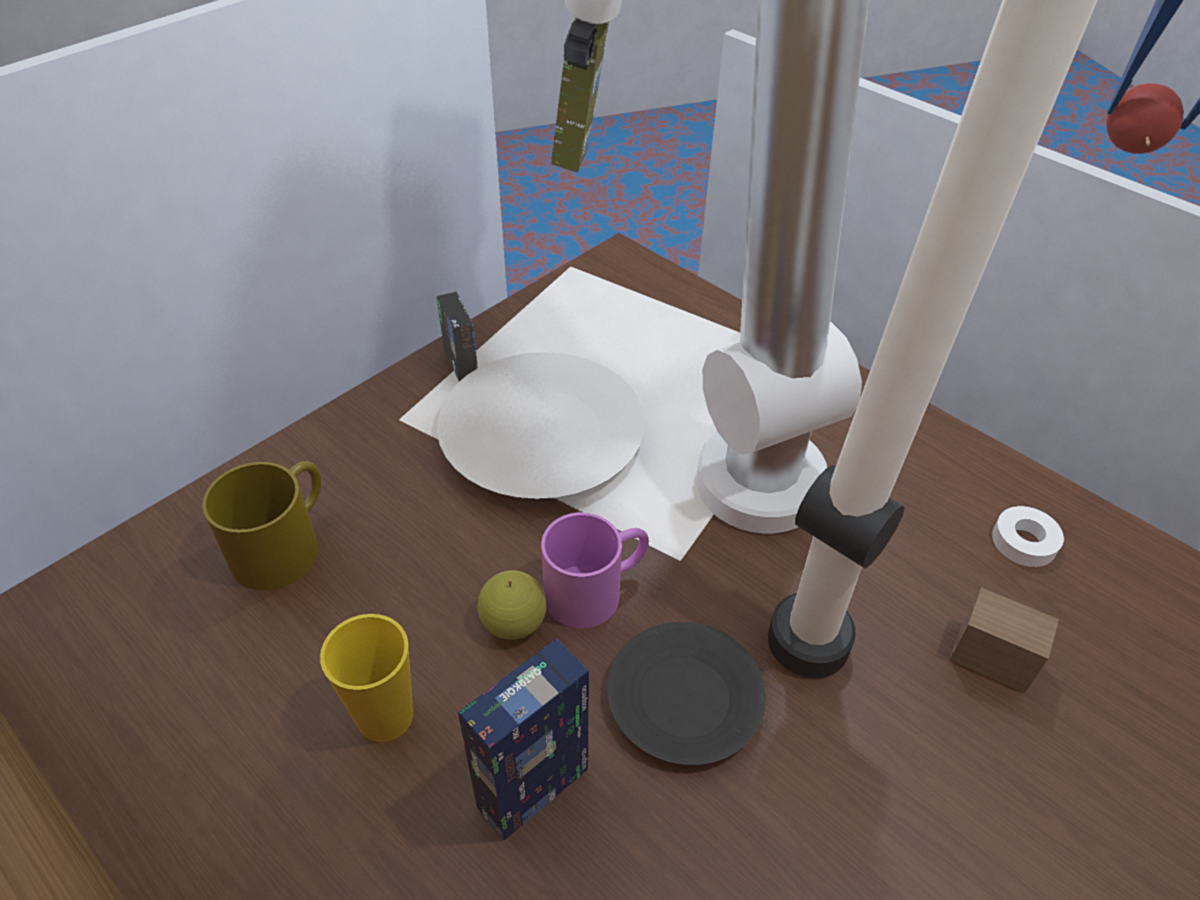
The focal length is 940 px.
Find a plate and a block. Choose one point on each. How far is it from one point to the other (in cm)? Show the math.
Plate: at (686, 693), depth: about 86.4 cm
Block: at (1004, 640), depth: about 84.2 cm
Difference in the image plane: about 28.8 cm
Depth difference = 86.4 - 84.2 = 2.2 cm
Distance = sqrt(difference in the image plane^2 + depth difference^2) = sqrt(28.8^2 + 2.2^2) = 28.9 cm
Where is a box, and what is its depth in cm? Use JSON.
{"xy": [527, 737], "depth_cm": 68.7}
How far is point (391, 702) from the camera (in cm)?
78.0
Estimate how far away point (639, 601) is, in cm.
93.8
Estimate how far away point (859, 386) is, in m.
0.908
